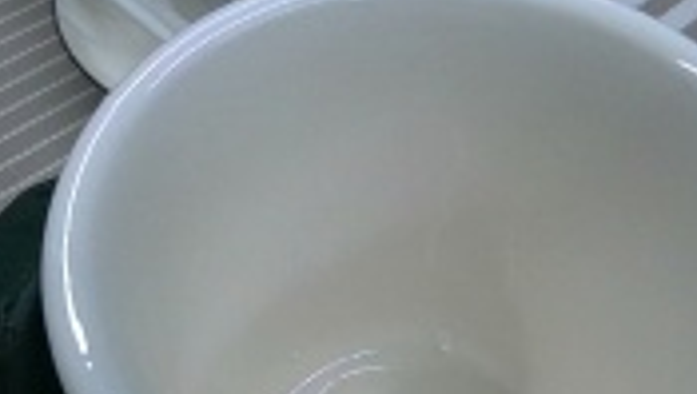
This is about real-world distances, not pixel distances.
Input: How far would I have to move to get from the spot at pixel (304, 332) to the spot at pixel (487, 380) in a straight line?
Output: 29 millimetres
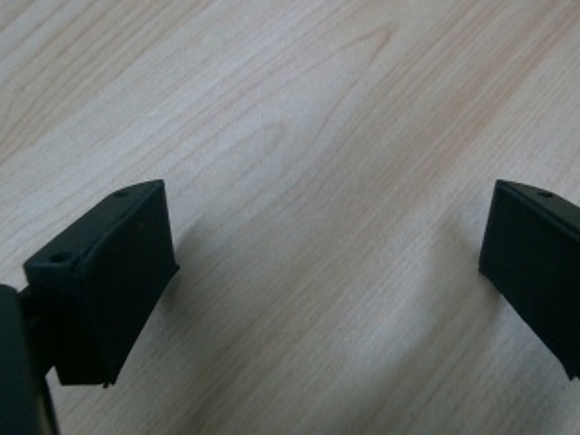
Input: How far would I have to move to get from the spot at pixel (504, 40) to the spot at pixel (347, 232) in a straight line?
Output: 83 millimetres
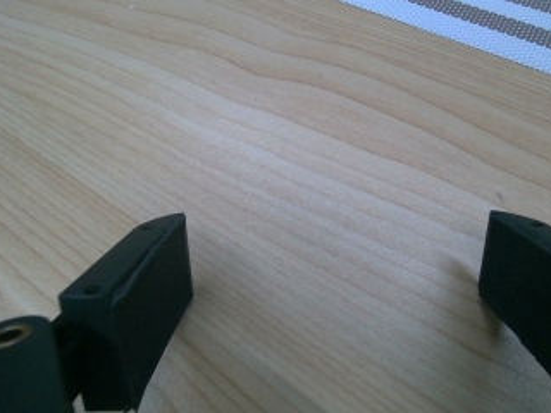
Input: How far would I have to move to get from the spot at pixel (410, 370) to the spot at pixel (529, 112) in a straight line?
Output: 99 millimetres
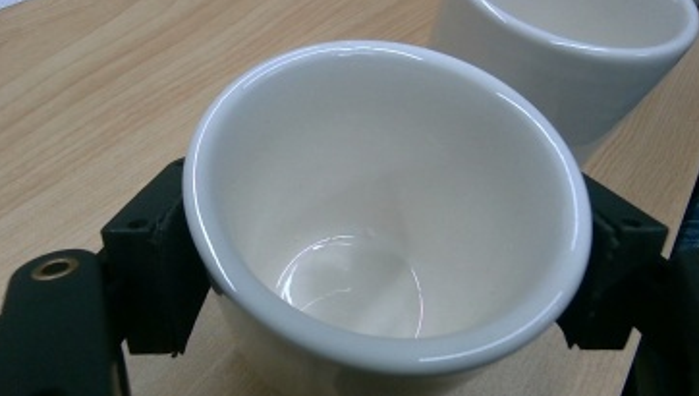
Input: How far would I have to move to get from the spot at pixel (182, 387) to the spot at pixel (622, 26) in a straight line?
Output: 157 millimetres
